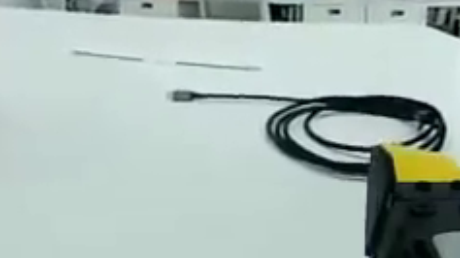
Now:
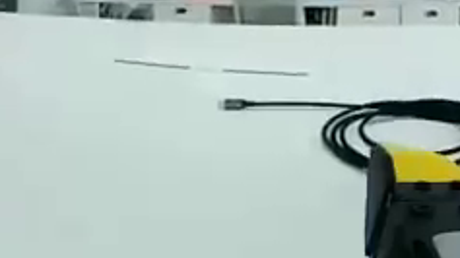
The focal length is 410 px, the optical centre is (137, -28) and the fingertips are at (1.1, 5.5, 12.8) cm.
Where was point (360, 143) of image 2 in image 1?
[305, 138]
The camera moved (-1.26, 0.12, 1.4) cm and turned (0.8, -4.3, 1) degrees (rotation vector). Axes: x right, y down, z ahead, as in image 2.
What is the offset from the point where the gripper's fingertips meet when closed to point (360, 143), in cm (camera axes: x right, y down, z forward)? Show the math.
In image 1: (305, 138)
Lens distortion: too large to triangulate
Estimated depth ≈ 27.1 cm
Right of the camera ≈ 17.8 cm
Down from the camera ≈ 13.6 cm
Offset = (right, down, depth) − fingertips = (17.8, 13.6, 27.1) − (1.1, 5.5, 12.8) = (16.7, 8.1, 14.3) cm
Would closing now pinch that exact spot? no
